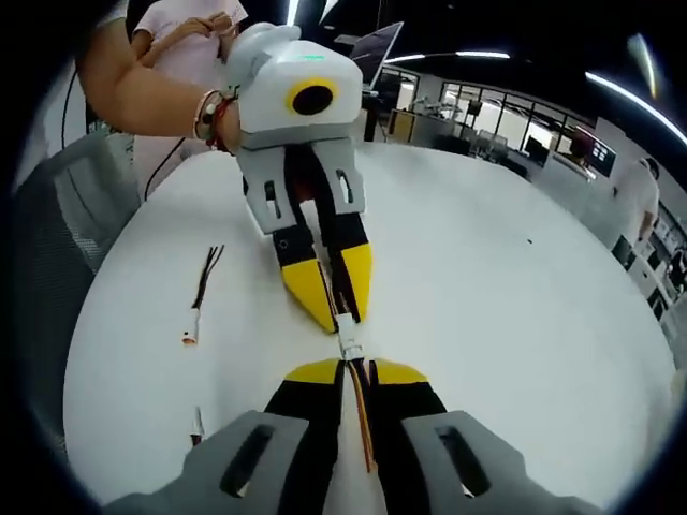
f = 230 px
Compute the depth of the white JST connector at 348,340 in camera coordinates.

13 cm.

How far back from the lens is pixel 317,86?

9 cm.

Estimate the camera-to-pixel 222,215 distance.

24 cm.

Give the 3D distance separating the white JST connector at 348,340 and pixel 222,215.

21 cm.

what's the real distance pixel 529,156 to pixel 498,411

484 cm.

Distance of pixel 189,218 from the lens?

23 cm.

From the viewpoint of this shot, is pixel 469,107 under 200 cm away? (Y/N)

N.

